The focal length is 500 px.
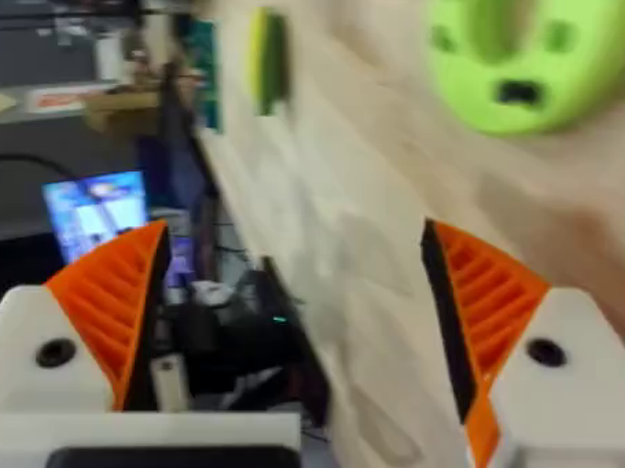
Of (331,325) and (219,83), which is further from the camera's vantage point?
(219,83)

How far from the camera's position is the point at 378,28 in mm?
303

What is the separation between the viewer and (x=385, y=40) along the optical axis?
296 mm

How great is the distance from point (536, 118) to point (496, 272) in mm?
56

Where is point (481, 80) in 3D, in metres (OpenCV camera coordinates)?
(0.066, -0.060, 0.197)

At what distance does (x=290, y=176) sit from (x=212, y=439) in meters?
0.40

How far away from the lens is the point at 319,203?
431 millimetres

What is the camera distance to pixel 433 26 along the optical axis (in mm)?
221

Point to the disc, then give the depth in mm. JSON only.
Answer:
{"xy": [536, 47], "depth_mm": 172}

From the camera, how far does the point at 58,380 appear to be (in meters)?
0.12

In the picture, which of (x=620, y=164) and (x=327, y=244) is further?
(x=327, y=244)

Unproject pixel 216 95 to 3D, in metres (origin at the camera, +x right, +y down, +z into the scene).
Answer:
(-0.146, -0.210, 0.750)

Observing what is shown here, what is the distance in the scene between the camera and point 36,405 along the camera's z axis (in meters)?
0.11

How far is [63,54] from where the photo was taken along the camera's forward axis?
3.31m

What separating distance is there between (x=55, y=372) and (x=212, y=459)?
4.8 cm

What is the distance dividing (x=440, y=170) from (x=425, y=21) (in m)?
0.08

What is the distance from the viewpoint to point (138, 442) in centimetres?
10.3

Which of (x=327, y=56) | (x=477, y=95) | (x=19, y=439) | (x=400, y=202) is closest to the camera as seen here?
(x=19, y=439)
